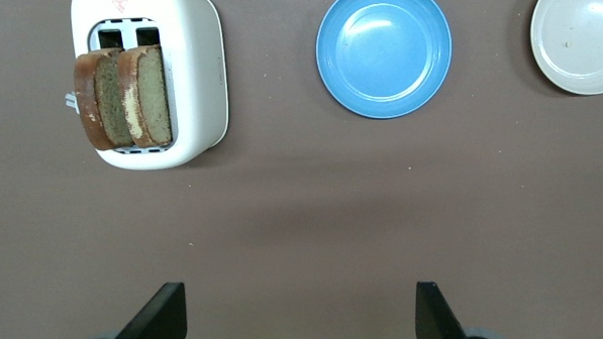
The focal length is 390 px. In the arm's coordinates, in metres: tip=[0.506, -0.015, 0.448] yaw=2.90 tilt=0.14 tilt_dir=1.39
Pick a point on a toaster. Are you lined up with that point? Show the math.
Toaster: at (197, 67)
Where the gripper would land: (317, 117)
Offset right in the picture ~ -0.134 m
Offset up in the picture ~ 0.085 m
Picture right, in the arm's axes = (cos(yaw), sin(yaw)) = (cos(2.90), sin(2.90)) = (-0.971, 0.239)
Picture up, in the arm's axes = (-sin(yaw), cos(yaw)) = (-0.239, -0.971)
Move = offset right * picture right + offset up * picture up = -0.134 * (-0.971, 0.239) + 0.085 * (-0.239, -0.971) = (0.110, -0.115) m
Target = tip + move = (0.506, -0.015) + (0.110, -0.115) = (0.616, -0.130) m
Length of the move = sqrt(0.110**2 + (-0.115)**2) = 0.159 m
Lined up (within 0.02 m)? 0.159 >= 0.02, so no
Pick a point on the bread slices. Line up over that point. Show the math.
Bread slices: at (123, 96)
Where the gripper would land: (317, 117)
Offset right in the picture ~ -0.180 m
Offset up in the picture ~ 0.062 m
Picture right, in the arm's axes = (cos(yaw), sin(yaw)) = (cos(2.90), sin(2.90)) = (-0.971, 0.239)
Picture up, in the arm's axes = (-sin(yaw), cos(yaw)) = (-0.239, -0.971)
Move = offset right * picture right + offset up * picture up = -0.180 * (-0.971, 0.239) + 0.062 * (-0.239, -0.971) = (0.160, -0.103) m
Target = tip + move = (0.506, -0.015) + (0.160, -0.103) = (0.666, -0.118) m
Length of the move = sqrt(0.160**2 + (-0.103)**2) = 0.190 m
Lined up already (within 0.02 m)? 0.190 >= 0.02, so no
